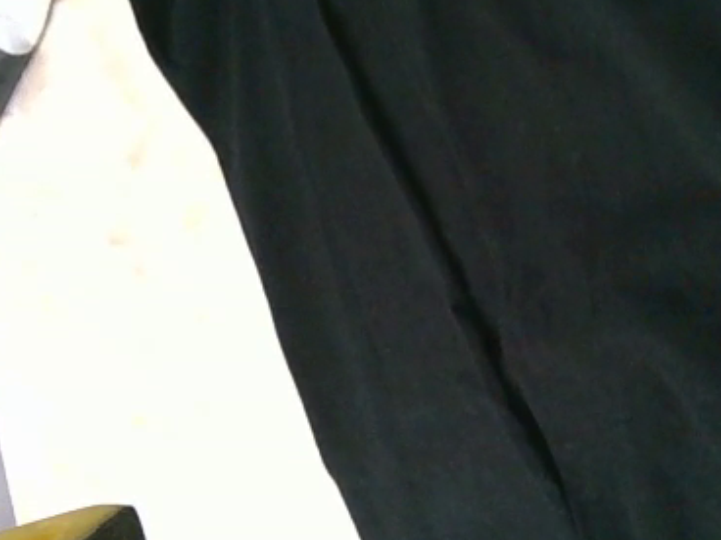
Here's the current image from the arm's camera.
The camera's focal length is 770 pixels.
Question: Find the real distance, not the image one, between point column 580, row 147 and point column 576, row 128. I need it in centimetres.
Answer: 0.6 centimeters

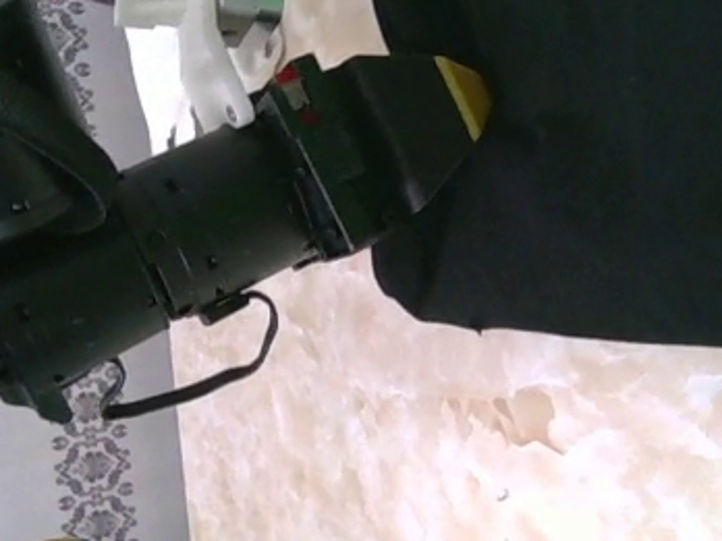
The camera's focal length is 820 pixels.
Question: Find the real distance, not the image one, between point column 214, row 214 and point column 117, row 479. I need it in centimetres.
Answer: 63.7 centimeters

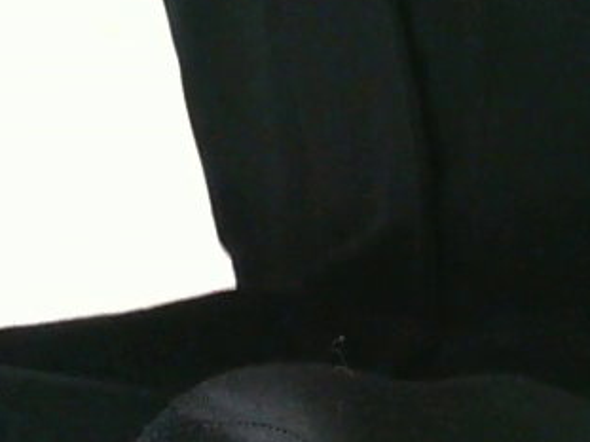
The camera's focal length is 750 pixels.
Question: Find the real distance, not the image one, between point column 31, row 319 and point column 260, row 74. I need it in centimetres.
Answer: 28.4 centimeters

